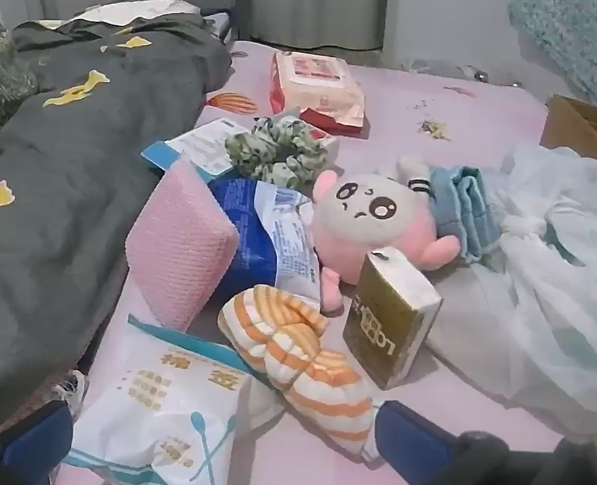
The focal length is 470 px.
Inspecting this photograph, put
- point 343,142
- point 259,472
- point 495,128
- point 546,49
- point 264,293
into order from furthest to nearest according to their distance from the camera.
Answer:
point 546,49, point 495,128, point 343,142, point 264,293, point 259,472

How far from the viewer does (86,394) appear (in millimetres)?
261

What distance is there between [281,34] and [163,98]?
2172mm

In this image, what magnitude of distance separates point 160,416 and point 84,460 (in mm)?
44

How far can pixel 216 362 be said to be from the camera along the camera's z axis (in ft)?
0.866

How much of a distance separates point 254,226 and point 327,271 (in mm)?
63

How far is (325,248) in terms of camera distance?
1.128ft

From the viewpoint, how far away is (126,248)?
336 mm

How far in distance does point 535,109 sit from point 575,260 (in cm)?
60.6

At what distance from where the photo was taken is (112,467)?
18.7 centimetres

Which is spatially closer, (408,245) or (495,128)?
(408,245)

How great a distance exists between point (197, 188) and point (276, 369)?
0.129m

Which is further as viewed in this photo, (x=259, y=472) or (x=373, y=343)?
(x=373, y=343)

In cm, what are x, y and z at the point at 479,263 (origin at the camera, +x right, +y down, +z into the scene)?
(13.3, 1.3, 32.3)

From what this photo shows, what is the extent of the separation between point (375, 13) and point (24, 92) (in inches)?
87.66

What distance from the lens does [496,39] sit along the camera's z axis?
203.9cm

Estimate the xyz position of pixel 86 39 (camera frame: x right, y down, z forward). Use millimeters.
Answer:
(-371, -387, 739)

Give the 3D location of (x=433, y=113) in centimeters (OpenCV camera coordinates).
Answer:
(20.5, -19.5, 66.5)

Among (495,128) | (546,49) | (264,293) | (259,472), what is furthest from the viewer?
(546,49)

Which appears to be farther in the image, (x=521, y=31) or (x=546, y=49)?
(x=521, y=31)

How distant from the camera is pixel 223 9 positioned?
175.4 cm

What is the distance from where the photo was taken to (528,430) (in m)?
0.276

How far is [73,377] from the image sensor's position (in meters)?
0.262
